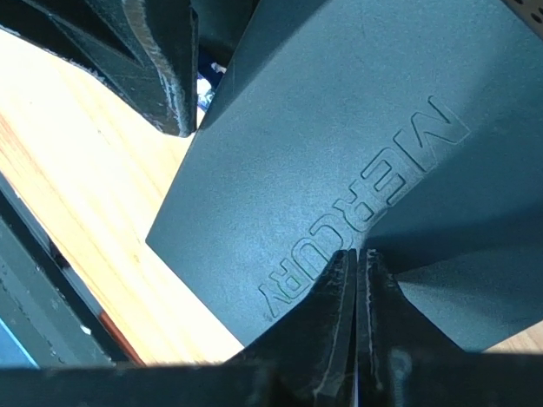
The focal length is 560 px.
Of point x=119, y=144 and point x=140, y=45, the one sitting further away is point x=119, y=144.
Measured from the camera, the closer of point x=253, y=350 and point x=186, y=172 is point x=253, y=350.
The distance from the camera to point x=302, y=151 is 14.4 cm.
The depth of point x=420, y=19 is 10.7 cm.
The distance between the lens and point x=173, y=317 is 29.8 cm.
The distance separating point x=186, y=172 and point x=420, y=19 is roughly 9.5 cm.
